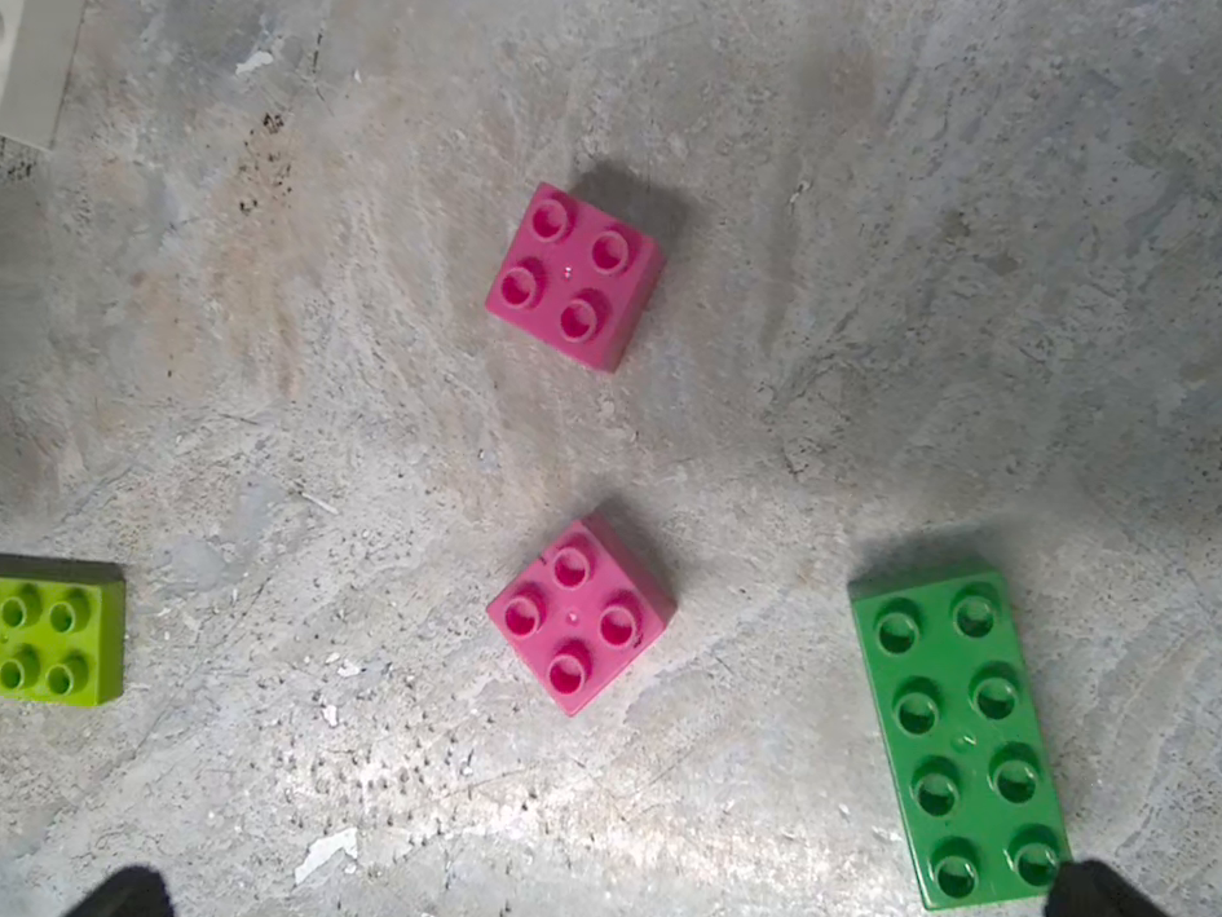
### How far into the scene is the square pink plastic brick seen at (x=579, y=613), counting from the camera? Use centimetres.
It's roughly 20.3 centimetres from the lens.

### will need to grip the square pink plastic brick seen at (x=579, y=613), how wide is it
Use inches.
Probably around 1.3 inches.

